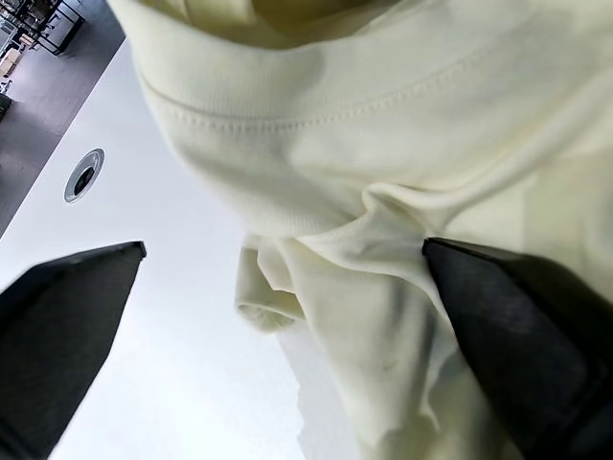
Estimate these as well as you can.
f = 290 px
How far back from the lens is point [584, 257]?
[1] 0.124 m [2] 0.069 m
2
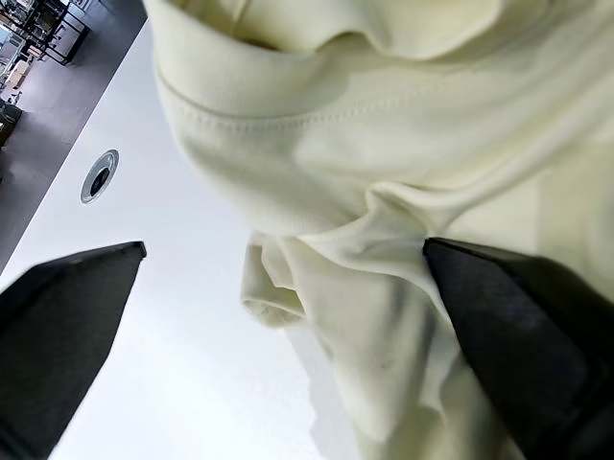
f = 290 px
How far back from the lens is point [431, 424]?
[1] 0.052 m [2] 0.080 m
2
